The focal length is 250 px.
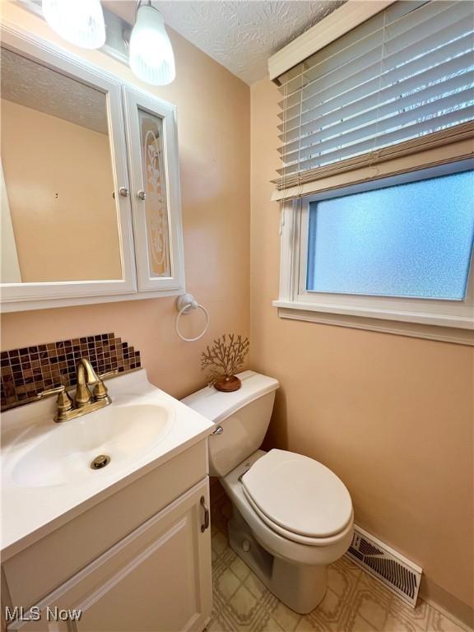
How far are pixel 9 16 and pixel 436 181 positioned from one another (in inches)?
53.8

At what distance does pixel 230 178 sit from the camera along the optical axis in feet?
4.14

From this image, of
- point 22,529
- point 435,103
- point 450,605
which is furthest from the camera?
point 450,605

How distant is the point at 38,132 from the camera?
70cm

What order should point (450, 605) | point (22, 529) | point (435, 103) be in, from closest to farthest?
point (22, 529) → point (435, 103) → point (450, 605)

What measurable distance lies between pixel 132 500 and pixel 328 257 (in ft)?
3.84

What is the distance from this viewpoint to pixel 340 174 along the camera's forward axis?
1.00m

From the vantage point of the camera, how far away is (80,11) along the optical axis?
0.67m

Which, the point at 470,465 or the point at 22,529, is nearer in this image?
the point at 22,529

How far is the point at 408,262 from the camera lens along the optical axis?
98cm

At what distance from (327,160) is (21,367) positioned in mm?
1331

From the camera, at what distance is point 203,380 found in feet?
4.19

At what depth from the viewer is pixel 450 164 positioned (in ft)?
2.71

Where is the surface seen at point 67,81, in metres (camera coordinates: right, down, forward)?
(-0.49, -0.67, 0.73)

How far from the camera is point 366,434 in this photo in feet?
3.60

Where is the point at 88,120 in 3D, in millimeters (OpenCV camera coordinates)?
(-456, -600, 774)

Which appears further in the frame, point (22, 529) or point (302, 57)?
point (302, 57)

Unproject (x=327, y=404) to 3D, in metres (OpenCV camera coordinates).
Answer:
(0.43, 0.42, 1.21)

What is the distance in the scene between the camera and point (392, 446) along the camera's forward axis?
3.38 ft

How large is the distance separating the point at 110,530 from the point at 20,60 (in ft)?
3.93

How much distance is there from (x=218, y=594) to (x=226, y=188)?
180 cm

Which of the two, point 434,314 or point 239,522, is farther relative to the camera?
point 239,522

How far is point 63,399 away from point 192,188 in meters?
0.95
